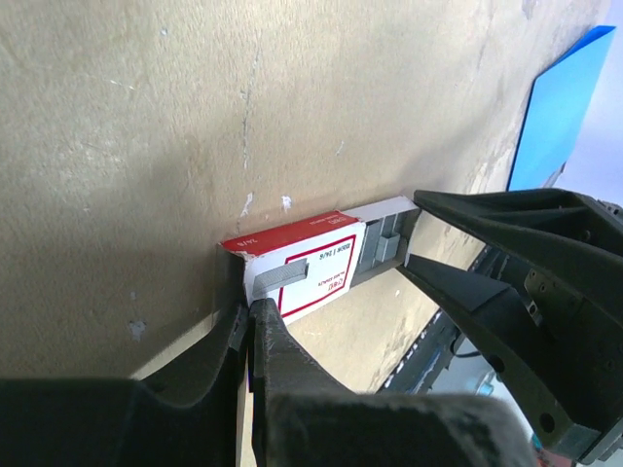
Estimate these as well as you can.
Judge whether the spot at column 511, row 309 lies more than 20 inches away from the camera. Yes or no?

no

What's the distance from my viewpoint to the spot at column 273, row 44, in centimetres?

The spot at column 273, row 44 sits about 12.9 centimetres away.

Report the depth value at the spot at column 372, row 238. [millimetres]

The depth is 202 millimetres.

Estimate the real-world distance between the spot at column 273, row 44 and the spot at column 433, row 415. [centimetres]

It comes to 12.3 centimetres.

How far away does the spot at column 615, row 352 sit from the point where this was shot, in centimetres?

Its depth is about 17.8 centimetres.

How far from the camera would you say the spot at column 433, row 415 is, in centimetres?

Somewhere near 3.3 centimetres.

